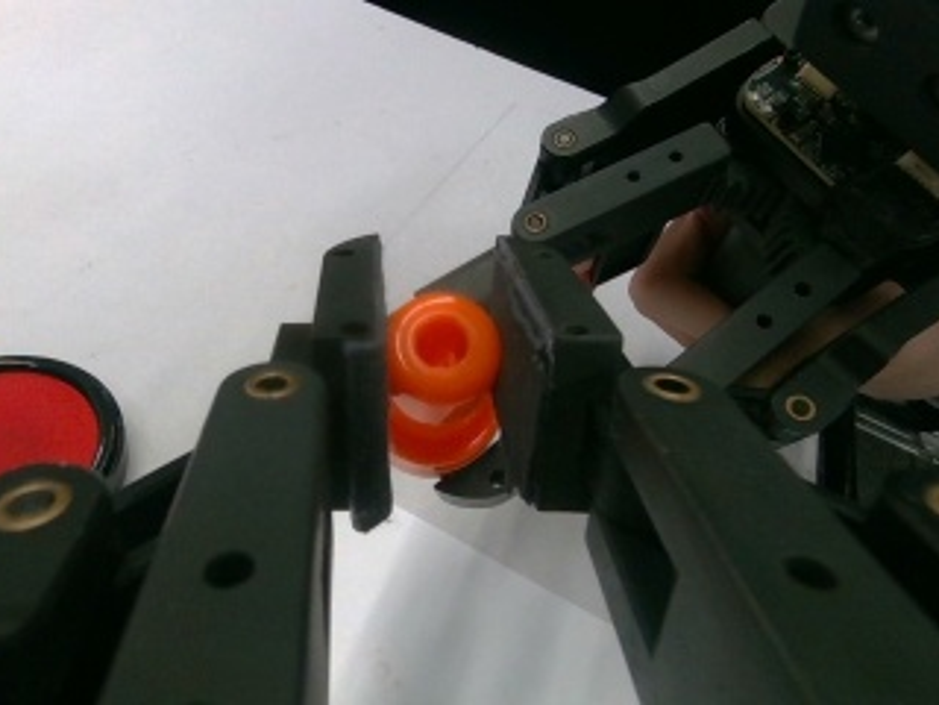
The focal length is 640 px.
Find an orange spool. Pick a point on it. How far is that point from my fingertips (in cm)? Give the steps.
Where the fingertips would meet: pixel (421, 325), depth ≈ 10.8 cm
Orange spool: pixel (441, 330), depth ≈ 10.4 cm
Ahead = object depth - fingertip depth = 10.4 - 10.8 = -0.4 cm
Right of the fingertips ≈ 0.3 cm
Down from the fingertips ≈ 0.1 cm
Straight-line distance = √(ahead² + right² + down²) = √((-0.4)² + 0.3² + 0.1²) = 0.5 cm
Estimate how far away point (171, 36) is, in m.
0.38
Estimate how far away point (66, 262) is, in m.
0.25
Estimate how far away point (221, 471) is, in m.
0.06
